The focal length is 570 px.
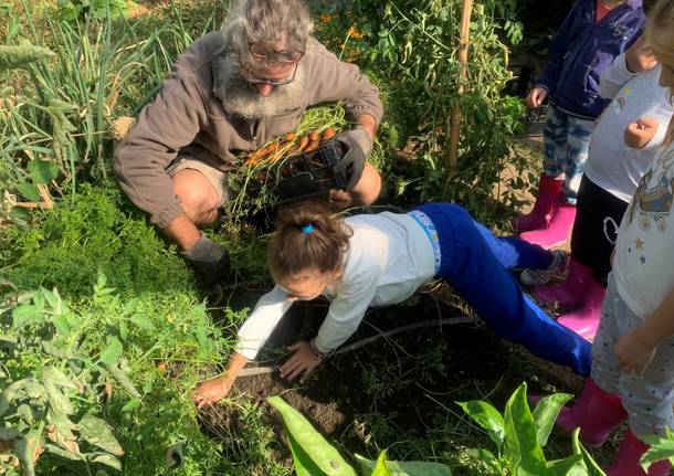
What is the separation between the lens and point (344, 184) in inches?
98.7

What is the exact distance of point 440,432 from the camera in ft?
6.79

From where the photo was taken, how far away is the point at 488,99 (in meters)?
2.64

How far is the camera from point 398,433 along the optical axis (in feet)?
6.82

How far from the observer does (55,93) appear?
7.93 feet

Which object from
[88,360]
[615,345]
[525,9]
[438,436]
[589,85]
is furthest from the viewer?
[525,9]

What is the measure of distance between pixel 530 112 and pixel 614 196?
1.78m

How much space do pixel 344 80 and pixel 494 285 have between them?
1163 millimetres

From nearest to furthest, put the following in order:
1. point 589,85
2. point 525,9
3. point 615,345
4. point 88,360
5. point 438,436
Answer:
point 88,360 → point 615,345 → point 438,436 → point 589,85 → point 525,9

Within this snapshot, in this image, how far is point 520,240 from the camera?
2.56 meters

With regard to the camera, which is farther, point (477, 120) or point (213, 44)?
point (477, 120)

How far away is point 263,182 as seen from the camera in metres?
2.46

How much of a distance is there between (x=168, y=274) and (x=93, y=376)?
823 mm

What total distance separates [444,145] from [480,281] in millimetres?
1016

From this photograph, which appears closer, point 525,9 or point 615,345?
point 615,345

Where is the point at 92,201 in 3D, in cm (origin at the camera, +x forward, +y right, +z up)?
(223, -96, 14)

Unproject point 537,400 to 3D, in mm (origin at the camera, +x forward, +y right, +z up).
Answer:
(2100, 738, -598)

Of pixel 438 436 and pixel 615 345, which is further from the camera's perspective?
pixel 438 436

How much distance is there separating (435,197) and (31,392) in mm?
2243

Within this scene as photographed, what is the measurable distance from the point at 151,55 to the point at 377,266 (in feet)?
5.36

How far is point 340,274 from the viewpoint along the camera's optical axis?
185cm

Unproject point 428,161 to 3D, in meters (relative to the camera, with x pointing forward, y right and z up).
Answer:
(2.81, 0.45, 0.38)

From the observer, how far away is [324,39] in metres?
3.19
